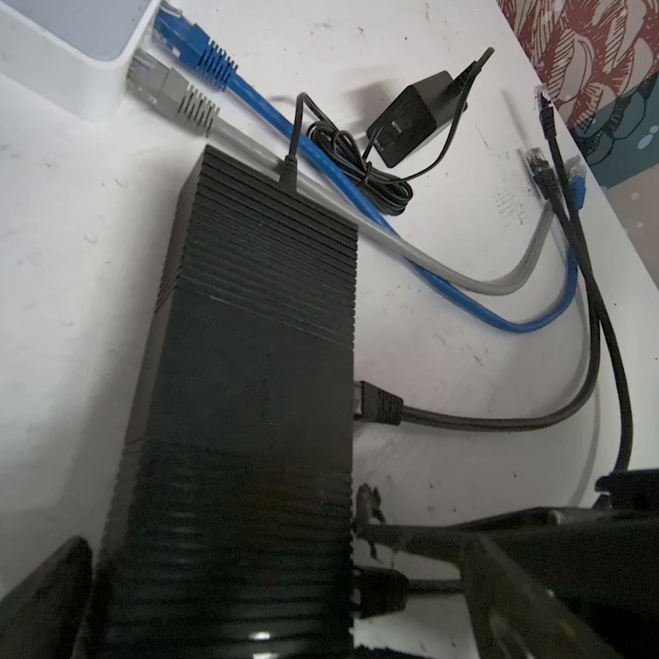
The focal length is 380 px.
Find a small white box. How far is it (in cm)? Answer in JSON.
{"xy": [62, 46], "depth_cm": 11.1}
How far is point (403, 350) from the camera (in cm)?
18.6
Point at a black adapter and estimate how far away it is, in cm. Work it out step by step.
Pixel: (419, 112)
Endpoints: (405, 87), (439, 128)
Size in the image = sqrt((439 - 405)**2 + (128 - 87)**2) = 53 px
Physical size ~ 2.7 cm
Distance = focal length * physical size / size in the image = 380 * 2.7 / 53 = 19.4 cm
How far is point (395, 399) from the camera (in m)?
0.159
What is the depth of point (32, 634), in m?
0.072
